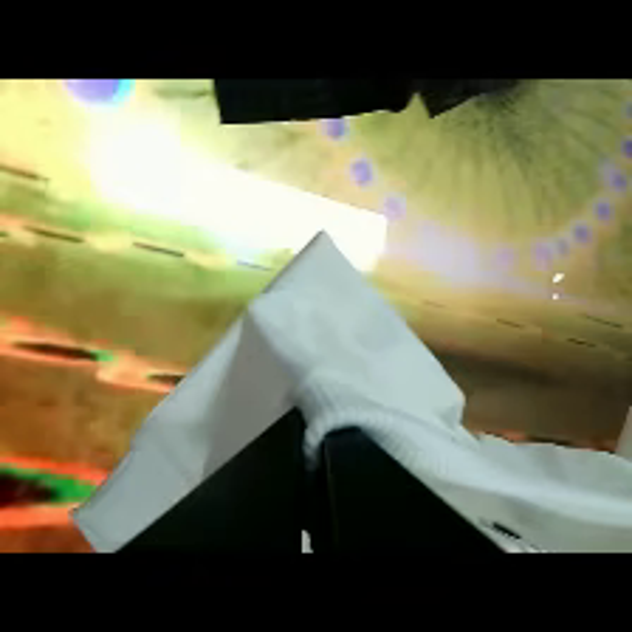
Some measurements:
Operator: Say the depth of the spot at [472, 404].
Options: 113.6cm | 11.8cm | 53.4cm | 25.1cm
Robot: 53.4cm
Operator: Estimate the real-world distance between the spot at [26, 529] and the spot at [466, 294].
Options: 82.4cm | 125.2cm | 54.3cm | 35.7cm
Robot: 35.7cm
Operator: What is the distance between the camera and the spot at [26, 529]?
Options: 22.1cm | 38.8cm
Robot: 38.8cm
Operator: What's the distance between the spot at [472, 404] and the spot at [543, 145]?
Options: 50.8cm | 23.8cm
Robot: 23.8cm
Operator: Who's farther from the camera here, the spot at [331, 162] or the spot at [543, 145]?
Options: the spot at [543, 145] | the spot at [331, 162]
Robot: the spot at [543, 145]
